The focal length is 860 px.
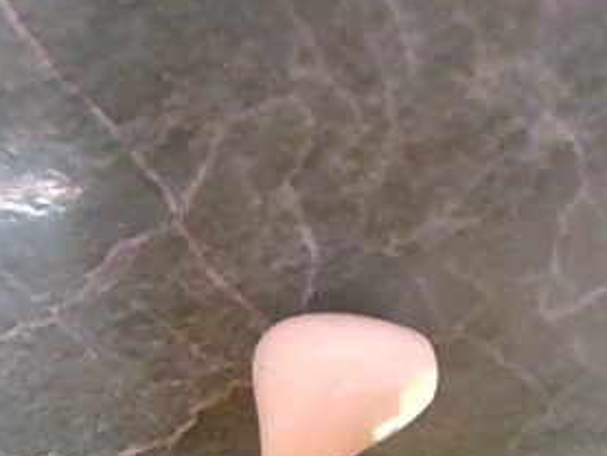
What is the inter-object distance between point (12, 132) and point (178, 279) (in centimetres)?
2.0

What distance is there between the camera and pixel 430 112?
70mm

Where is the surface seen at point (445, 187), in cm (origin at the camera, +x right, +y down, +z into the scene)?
(1.2, -0.4, 7.4)

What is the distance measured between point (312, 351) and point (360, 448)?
0.040 ft

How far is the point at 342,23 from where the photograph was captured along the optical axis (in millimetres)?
67

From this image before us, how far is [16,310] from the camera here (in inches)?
3.21

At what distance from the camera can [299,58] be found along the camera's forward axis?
0.068 meters

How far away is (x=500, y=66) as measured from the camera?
0.224 feet

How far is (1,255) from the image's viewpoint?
0.078 meters

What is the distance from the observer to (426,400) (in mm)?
84

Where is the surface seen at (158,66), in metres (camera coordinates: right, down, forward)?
(-0.012, -0.013, 0.069)

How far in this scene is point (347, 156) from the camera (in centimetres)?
7.3

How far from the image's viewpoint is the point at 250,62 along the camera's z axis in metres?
0.069

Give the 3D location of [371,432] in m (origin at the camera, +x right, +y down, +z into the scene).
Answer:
(0.007, 0.020, 0.084)

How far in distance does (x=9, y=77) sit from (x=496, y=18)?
4.0cm

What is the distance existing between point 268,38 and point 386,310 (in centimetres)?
2.8

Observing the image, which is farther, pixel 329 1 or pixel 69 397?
pixel 69 397

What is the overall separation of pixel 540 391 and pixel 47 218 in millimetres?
50

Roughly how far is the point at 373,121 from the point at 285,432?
0.032 m
